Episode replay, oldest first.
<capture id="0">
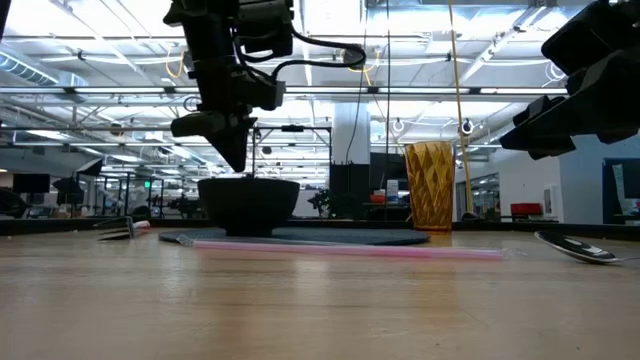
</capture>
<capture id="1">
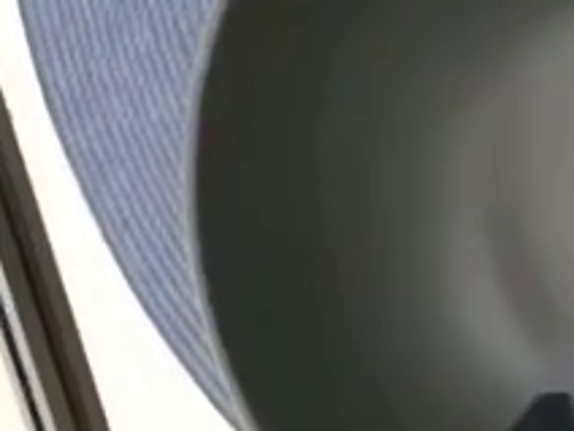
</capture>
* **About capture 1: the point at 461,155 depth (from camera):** 18cm
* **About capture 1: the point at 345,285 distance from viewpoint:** 18cm
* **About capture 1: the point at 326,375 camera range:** 18cm
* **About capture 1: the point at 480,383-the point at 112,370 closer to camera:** The point at 480,383
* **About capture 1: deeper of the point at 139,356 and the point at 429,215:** The point at 139,356
